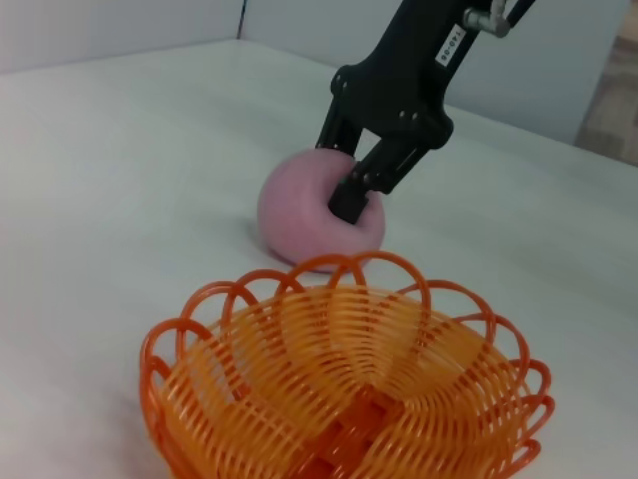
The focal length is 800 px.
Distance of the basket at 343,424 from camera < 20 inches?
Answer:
Yes.
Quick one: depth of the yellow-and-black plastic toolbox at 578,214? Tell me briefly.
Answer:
I don't see a yellow-and-black plastic toolbox.
